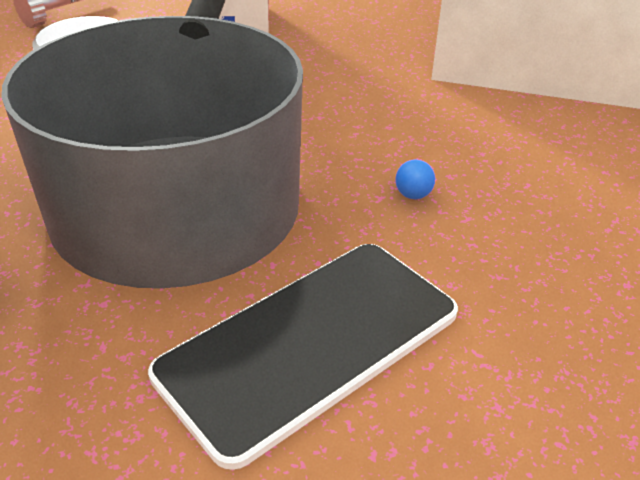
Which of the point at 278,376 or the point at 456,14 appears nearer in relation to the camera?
the point at 278,376

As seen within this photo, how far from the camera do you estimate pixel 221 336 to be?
14.05 inches

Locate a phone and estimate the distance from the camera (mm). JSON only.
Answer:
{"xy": [298, 352], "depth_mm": 349}

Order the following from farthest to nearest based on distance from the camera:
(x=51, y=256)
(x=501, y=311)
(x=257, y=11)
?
(x=257, y=11)
(x=51, y=256)
(x=501, y=311)

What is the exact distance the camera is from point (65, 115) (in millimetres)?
454

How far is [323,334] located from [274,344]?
2.6 centimetres

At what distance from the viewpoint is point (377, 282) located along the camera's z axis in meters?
0.391

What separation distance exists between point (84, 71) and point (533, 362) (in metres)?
0.335

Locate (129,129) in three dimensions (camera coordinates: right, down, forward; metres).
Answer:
(-0.139, -0.081, 0.500)

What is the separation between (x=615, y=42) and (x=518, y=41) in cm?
7.4

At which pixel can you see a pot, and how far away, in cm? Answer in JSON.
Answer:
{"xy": [161, 101], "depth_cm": 49.7}

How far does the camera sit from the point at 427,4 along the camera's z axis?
2.445ft

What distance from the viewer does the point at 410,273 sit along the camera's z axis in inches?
15.64

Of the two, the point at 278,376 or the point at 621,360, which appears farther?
the point at 621,360

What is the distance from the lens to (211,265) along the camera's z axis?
0.393 metres

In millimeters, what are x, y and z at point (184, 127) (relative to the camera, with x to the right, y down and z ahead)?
(-101, -84, 513)

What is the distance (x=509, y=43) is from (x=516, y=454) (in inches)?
14.57

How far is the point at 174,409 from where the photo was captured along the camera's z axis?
325 mm

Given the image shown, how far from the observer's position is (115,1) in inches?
28.96
